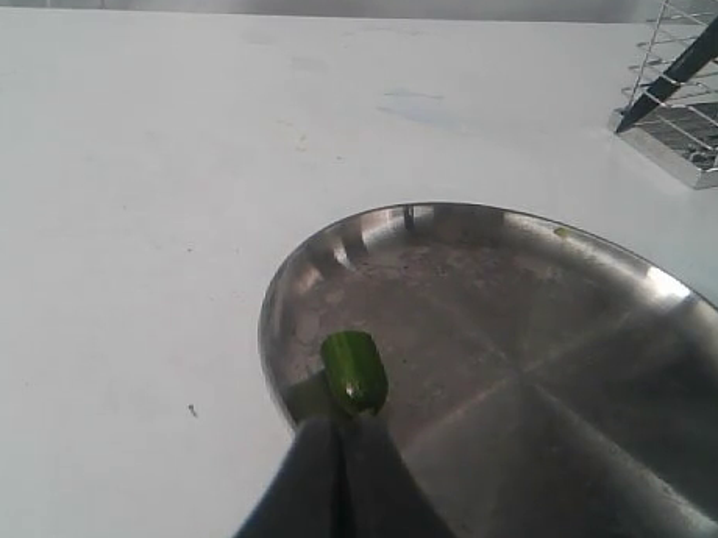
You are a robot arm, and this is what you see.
Range to the vegetable @ column 353, row 371 (cm)?
From where the picture was taken, the vegetable @ column 353, row 371 is about 32.9 cm away.
Camera-to-spot at column 53, row 201 range (cm)?
In this image, the depth of the spot at column 53, row 201 is roughly 43.2 cm.
Which sits in front relative to the camera, the plate @ column 568, row 399 or the spot at column 506, row 242?
Between the plate @ column 568, row 399 and the spot at column 506, row 242, the lens is nearest to the plate @ column 568, row 399.
whether the spot at column 348, row 376 is farther from the viewer than the spot at column 7, row 236
Write 1 for yes and 0 for no.
0
